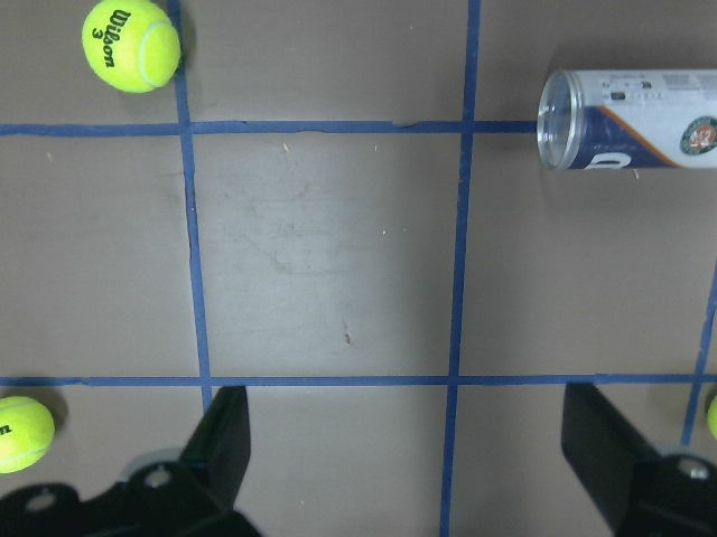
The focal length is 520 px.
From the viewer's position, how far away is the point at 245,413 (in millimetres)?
142

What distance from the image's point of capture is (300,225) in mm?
464

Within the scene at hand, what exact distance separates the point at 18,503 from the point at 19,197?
0.448 m

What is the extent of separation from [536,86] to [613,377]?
0.939 ft

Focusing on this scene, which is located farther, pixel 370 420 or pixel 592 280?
pixel 370 420

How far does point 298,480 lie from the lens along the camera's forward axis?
1.763 ft

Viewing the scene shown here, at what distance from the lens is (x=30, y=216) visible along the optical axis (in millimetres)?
459

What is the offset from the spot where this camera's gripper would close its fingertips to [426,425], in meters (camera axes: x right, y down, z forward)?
(0.047, 0.120, 0.362)

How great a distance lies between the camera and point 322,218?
0.463 m

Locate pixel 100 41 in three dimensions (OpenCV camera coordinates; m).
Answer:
(-0.187, -0.158, 0.366)

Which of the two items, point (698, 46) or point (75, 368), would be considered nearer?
point (698, 46)

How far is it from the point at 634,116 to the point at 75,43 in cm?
43.5

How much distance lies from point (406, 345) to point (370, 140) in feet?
0.631

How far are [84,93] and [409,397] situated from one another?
39.5 centimetres

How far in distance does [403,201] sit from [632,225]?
20.6cm

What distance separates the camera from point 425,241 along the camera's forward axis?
47.0 centimetres

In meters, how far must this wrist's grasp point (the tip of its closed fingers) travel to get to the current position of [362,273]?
0.320

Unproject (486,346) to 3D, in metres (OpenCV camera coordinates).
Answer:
(0.113, 0.076, 0.499)

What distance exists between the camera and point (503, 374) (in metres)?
0.507

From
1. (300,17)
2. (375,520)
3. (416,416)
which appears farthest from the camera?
(375,520)

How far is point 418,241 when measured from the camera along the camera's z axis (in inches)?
18.48

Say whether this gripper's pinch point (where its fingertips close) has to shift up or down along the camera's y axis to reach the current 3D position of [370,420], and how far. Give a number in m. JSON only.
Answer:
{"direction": "down", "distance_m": 0.114}

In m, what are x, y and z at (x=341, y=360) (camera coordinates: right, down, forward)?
(-0.025, 0.090, 0.501)

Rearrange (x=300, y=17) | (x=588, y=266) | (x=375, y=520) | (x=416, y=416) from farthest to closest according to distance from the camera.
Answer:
(x=375, y=520), (x=416, y=416), (x=588, y=266), (x=300, y=17)

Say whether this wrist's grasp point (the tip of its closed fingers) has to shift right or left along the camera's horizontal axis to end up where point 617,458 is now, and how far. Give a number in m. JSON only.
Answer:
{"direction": "right", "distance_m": 0.042}

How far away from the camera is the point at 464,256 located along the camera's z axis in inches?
18.66

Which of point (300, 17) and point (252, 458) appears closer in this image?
point (300, 17)
